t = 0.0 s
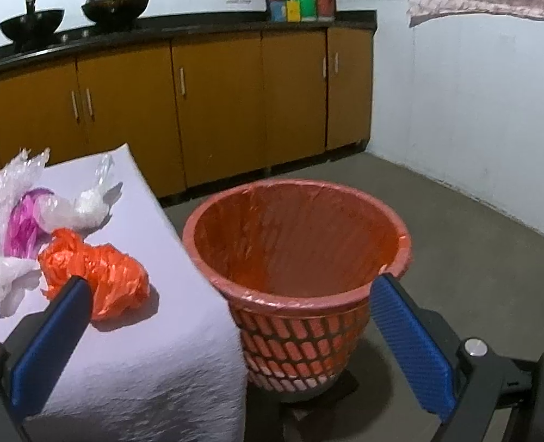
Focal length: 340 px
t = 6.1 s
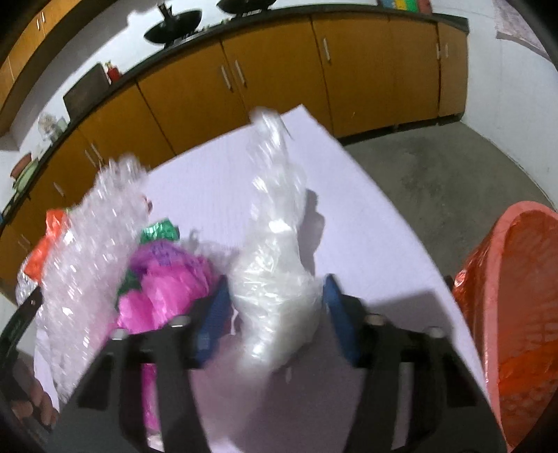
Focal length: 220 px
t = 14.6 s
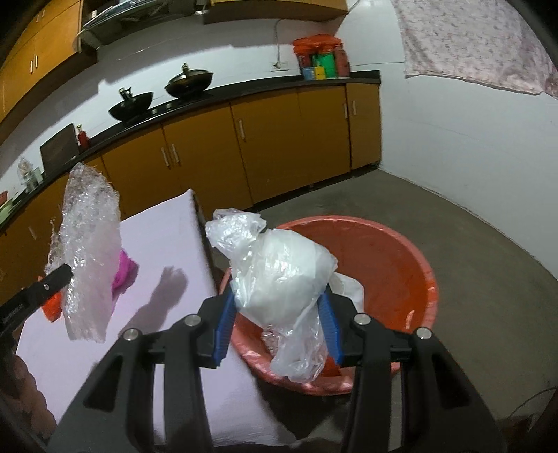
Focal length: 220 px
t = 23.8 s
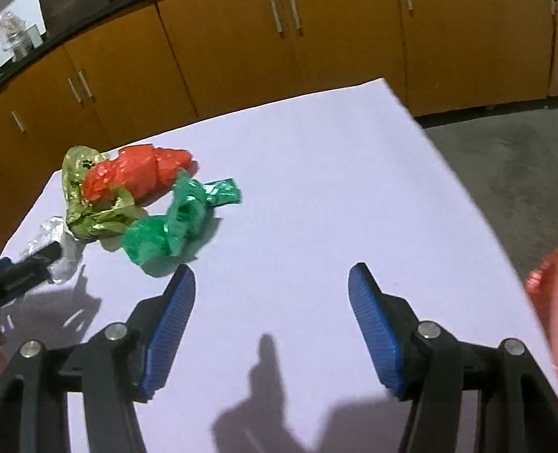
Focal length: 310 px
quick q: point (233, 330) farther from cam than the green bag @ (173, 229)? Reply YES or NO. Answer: NO
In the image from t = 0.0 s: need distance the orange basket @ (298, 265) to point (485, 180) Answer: approximately 132.1 cm
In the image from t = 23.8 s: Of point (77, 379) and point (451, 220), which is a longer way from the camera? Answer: point (451, 220)
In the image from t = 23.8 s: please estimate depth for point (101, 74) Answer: approximately 87.2 cm
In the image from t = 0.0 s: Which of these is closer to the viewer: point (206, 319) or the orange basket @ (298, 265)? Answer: point (206, 319)
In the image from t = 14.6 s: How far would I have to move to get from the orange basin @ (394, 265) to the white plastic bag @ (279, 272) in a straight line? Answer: approximately 28.1 cm
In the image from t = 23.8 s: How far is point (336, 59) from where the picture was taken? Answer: approximately 90.7 cm
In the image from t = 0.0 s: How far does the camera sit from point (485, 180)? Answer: approximately 138.8 cm
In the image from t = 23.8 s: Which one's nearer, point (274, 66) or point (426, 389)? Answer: point (426, 389)
